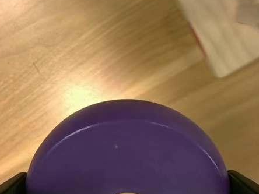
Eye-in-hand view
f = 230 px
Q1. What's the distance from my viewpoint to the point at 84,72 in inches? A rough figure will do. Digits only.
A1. 9

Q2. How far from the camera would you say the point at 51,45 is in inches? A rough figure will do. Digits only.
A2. 9

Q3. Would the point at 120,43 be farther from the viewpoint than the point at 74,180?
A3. yes

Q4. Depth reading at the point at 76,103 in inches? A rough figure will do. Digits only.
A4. 10

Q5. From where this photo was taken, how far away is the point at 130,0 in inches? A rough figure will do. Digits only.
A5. 9

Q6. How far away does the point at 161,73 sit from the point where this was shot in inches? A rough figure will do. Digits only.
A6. 9

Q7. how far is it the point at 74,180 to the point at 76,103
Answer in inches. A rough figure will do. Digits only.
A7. 7

